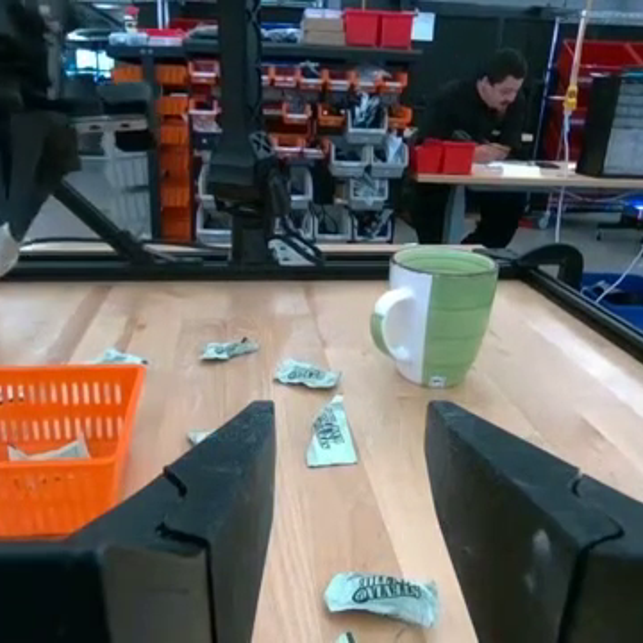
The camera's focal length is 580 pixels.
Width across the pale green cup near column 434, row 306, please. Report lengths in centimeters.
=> About 9.2cm across.
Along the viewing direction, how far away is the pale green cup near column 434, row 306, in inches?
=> The pale green cup near column 434, row 306 sits about 17.8in away.
